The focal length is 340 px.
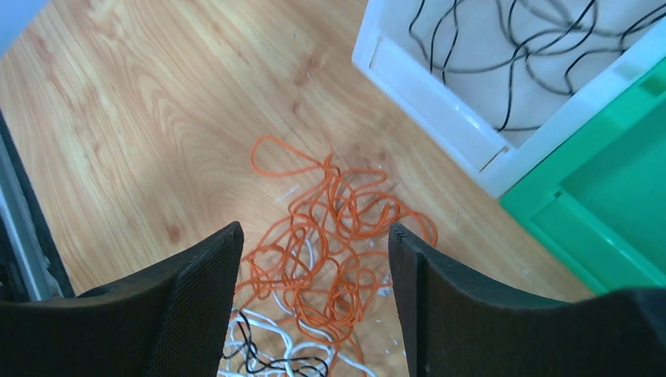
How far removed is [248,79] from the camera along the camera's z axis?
10.83 inches

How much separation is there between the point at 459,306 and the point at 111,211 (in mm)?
322

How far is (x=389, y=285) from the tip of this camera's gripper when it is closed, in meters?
0.086

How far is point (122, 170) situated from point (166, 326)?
0.277 metres

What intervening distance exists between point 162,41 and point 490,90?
29.0 centimetres

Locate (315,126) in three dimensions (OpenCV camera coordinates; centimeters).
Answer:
(-1.1, -4.4, 24.8)

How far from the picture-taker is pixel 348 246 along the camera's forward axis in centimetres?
22.4

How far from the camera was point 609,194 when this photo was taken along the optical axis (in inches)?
7.02

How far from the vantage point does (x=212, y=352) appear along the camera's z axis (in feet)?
0.355

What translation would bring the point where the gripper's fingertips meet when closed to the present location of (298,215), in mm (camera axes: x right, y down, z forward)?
(-17, 1, 90)

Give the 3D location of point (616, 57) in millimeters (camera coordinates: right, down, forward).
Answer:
(160, -72, 188)

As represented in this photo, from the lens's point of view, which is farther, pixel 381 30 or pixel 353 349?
pixel 353 349

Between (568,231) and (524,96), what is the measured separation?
0.089 metres

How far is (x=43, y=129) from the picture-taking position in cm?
35.3

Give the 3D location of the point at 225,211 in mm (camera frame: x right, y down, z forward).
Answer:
(-80, 19, 261)

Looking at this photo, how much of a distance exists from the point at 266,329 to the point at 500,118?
20.5 centimetres

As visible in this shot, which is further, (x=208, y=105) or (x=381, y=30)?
(x=208, y=105)

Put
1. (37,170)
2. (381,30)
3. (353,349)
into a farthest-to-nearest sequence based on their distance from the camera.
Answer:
(37,170) > (353,349) > (381,30)

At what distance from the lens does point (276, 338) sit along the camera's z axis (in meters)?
0.229

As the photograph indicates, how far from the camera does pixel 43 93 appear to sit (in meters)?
0.364

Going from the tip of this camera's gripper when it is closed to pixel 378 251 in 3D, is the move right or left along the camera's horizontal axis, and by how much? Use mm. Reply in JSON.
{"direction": "right", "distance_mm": 37}

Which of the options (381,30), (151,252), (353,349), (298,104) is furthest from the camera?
(151,252)

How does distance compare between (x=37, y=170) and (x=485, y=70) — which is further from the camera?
(x=37, y=170)

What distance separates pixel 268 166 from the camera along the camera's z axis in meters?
0.255

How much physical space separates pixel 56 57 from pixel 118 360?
438mm

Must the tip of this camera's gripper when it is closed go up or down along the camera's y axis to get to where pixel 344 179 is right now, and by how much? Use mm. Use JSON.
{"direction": "up", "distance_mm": 24}

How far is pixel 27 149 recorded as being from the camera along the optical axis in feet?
1.169
